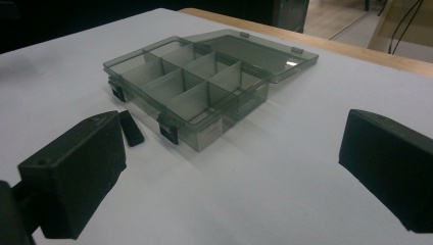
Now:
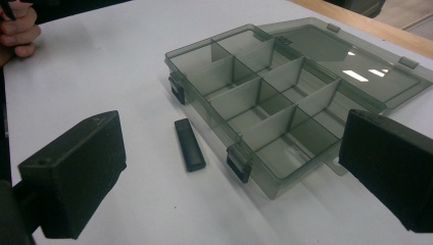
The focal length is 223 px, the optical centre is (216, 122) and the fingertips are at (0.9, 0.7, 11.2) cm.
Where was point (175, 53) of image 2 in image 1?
[112, 63]
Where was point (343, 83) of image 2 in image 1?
[244, 64]
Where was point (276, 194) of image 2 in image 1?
[198, 144]
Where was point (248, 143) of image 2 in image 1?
[172, 109]
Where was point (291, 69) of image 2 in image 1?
[207, 62]
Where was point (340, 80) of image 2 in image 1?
[241, 62]
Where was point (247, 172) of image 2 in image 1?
[174, 132]
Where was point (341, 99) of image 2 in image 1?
[247, 78]
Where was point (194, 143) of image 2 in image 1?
[133, 126]
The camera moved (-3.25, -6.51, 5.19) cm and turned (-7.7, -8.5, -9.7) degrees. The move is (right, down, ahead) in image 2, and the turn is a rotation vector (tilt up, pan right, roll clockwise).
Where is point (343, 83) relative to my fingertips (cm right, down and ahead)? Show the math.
In image 1: (244, 64)
Lens distortion: small
With the camera's turn undone = (244, 64) rotated by (7.7, 8.5, 9.7) degrees = (293, 37)
Parallax in x = 293 − 343 = -50 px
Pixels from centre = 293 − 216 = 77 px
Depth = (focal length × move right − pixels from centre × move ahead) ÷ parallax = (223 × (-3.25) − 77 × 5.19) ÷ (-50) = (-724.75 − 399.63) ÷ (-50) = -1124.38 ÷ (-50) = 22.5 cm
Right of the camera ≈ 13.0 cm
Down from the camera ≈ -4.0 cm
Offset = (right, down, depth) − fingertips = (13.0, -4.0, 22.5) − (0.9, 0.7, 11.2) = (12.1, -4.7, 11.3) cm
Would closing now pinch that exact spot? no
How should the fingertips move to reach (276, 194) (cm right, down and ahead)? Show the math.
In image 1: (198, 144)
Lens distortion: small
With the camera's turn undone = (198, 144) rotated by (7.7, 8.5, 9.7) degrees = (230, 114)
Parallax in y = 114 − 194 = -80 px
Pixels from centre = 114 − 122 = -8 px
Depth = (focal length × move down − pixels from centre × move ahead) ÷ parallax = (223 × (-6.51) − (-8) × 5.19) ÷ (-80) = (-1451.73 − (-41.52)) ÷ (-80) = -1410.21 ÷ (-80) = 17.6 cm
Right of the camera = (x − centre x) × depth ÷ focal length = (276 − 216) × 17.6 ÷ 223 = 4.7 cm
Down from the camera = (y − centre y) × depth ÷ focal length = (194 − 122) × 17.6 ÷ 223 = 5.7 cm
Offset = (right, down, depth) − fingertips = (4.7, 5.7, 17.6) − (0.9, 0.7, 11.2) = (3.8, 5.0, 6.4) cm
Would closing now pinch that exact spot? no
